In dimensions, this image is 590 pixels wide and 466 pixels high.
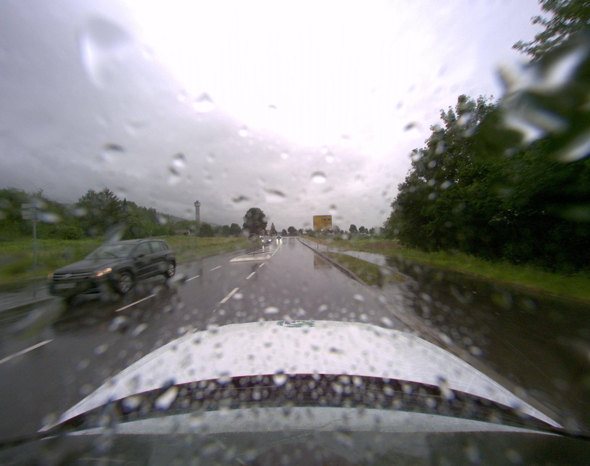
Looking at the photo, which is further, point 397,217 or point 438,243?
point 397,217

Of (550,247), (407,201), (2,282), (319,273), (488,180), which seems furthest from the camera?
(319,273)

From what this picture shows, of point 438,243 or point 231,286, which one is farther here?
point 438,243

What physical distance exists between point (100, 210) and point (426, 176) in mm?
88568

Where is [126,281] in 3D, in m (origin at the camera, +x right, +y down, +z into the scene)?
(-5.11, 1.44, 7.02)

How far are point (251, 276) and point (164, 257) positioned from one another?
3.54 meters

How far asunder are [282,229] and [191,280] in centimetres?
3741

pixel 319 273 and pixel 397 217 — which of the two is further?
pixel 319 273

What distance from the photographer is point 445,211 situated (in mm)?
16557

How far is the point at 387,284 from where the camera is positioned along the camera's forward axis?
6979 mm

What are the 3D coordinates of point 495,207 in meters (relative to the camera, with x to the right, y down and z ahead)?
(12.39, -1.57, 14.57)

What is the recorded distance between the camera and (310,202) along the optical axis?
45.8 meters

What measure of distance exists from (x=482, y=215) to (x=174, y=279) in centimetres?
2033

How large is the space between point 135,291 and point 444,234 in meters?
25.5

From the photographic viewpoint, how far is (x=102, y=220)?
71.9 meters

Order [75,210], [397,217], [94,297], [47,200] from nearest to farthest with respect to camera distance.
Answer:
[94,297]
[397,217]
[47,200]
[75,210]

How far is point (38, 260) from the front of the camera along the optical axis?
1339 centimetres

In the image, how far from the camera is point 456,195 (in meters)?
16.1

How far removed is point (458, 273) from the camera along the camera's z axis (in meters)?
8.97

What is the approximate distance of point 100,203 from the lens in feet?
239

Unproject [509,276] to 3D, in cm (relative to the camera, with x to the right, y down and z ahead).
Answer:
(671, 134, 741)

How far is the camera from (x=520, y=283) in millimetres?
6645

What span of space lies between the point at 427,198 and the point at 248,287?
16.5 meters
